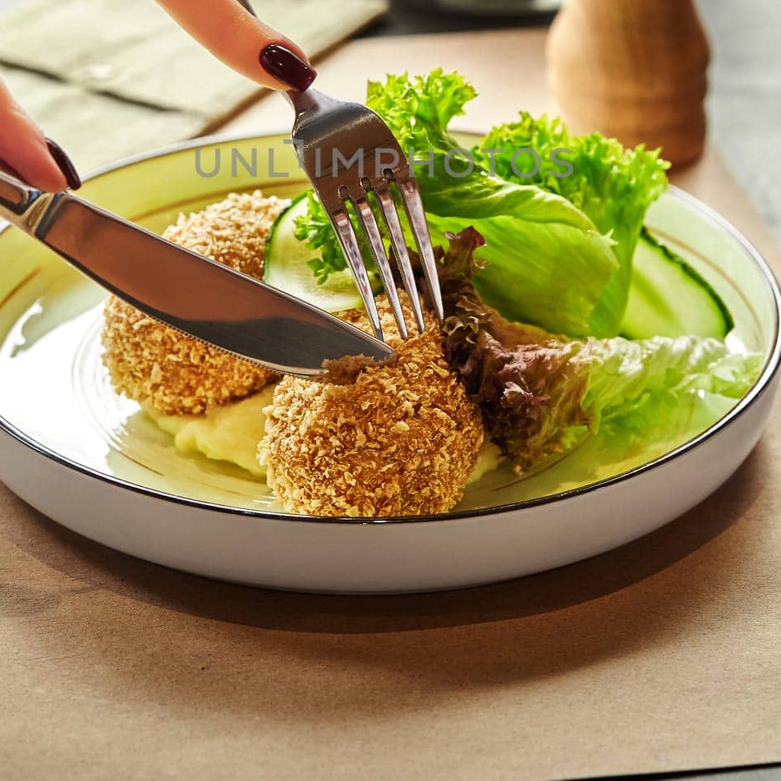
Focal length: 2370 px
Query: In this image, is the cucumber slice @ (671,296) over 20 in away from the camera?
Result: Yep
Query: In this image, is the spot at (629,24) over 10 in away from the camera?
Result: Yep
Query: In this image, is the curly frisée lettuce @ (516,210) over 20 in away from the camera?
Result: Yep
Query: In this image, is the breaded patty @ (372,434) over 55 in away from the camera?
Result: Nope
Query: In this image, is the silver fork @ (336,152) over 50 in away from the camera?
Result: Nope
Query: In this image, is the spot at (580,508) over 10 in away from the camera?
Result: Yep
